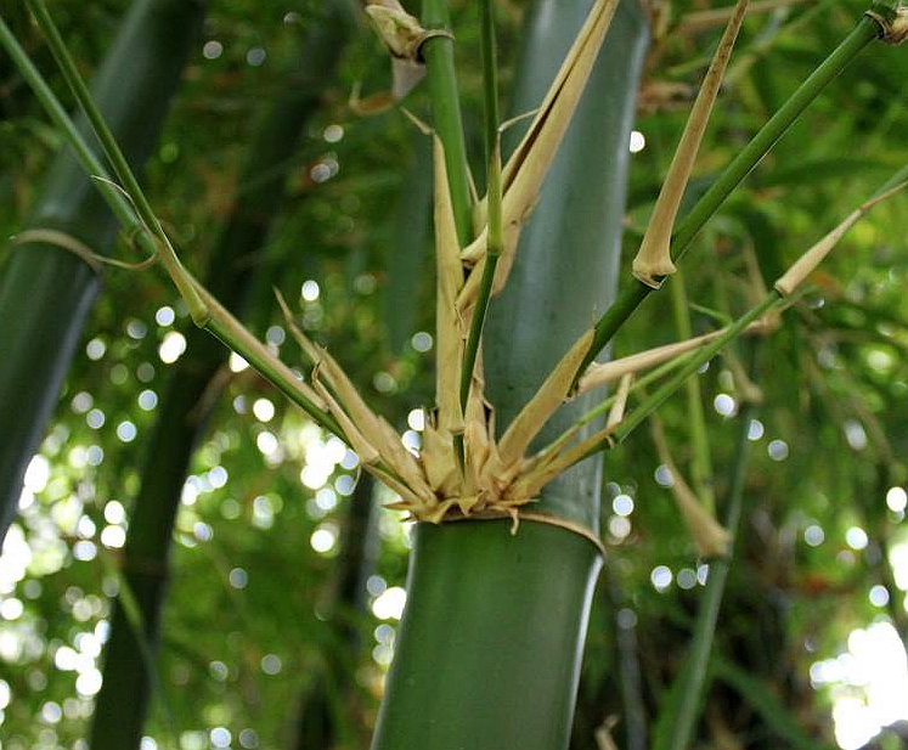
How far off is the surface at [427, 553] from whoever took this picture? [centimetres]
78.0 centimetres.
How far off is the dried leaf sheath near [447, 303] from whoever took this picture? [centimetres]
76.5 centimetres.
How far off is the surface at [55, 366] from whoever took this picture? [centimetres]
98.1 centimetres.
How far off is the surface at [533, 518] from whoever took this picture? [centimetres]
77.7 centimetres.
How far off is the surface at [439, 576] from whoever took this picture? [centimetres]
76.9 centimetres.
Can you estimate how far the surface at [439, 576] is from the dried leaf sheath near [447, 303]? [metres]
0.112 metres.
